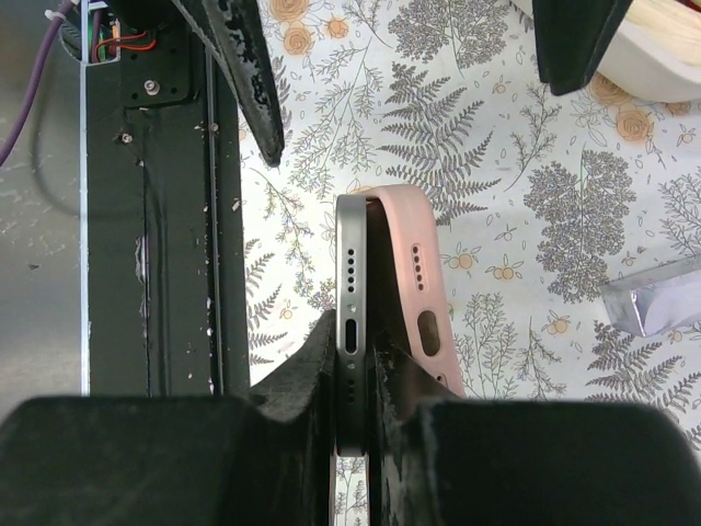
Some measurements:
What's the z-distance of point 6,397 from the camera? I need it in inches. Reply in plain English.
From the lens, point 6,397 is about 15.9 in away.

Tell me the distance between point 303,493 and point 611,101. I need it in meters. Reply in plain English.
The straight-line distance between point 303,493 and point 611,101 is 0.417 m.

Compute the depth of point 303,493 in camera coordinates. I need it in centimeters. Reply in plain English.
In this image, the depth of point 303,493 is roughly 6.5 cm.

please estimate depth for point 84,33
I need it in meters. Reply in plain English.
Relative to the camera, point 84,33 sits at a depth of 0.432 m.

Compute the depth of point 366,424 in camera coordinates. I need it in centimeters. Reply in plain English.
The distance between the lens and point 366,424 is 10.7 cm.

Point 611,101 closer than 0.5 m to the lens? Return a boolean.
true

